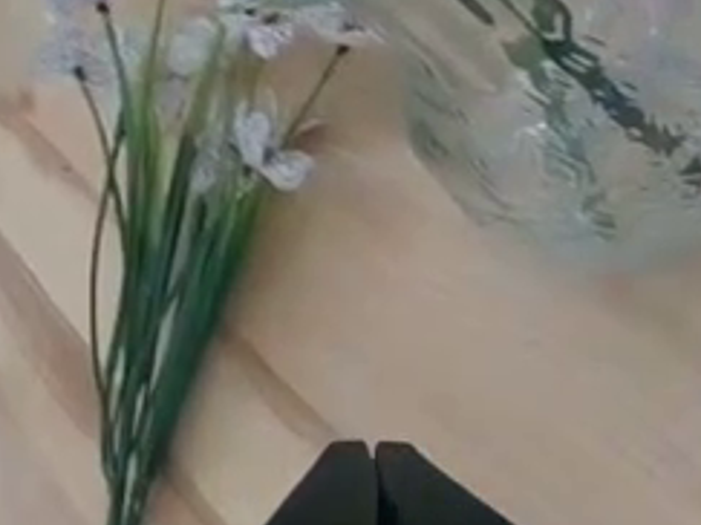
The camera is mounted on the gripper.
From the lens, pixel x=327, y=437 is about 27.3 cm away.
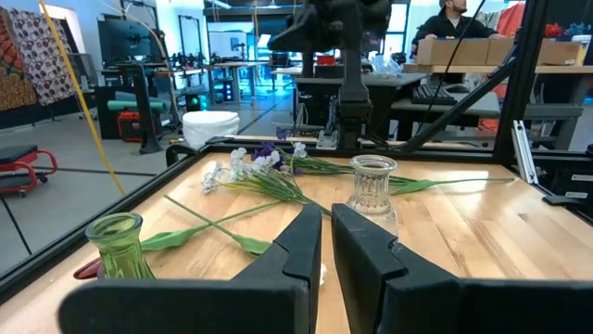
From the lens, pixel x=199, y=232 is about 43.7 cm away.
